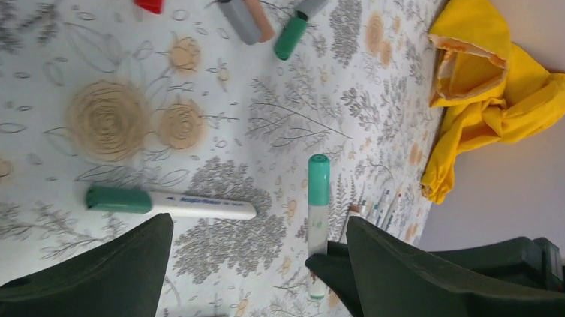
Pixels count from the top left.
> Give me the side offset to the green-capped white pen at 170,204, measured from the fingertips. Round it. Tell me briefly.
Estimate: 5 cm left.
> left or right to line up w/ the floral-print table cover at 366,95? Tell me briefly.
The answer is right.
> How far forward is the floral-print table cover at 366,95, measured from the fingertips along where the gripper points? Round it. Tell me briefly.
22 cm ahead.
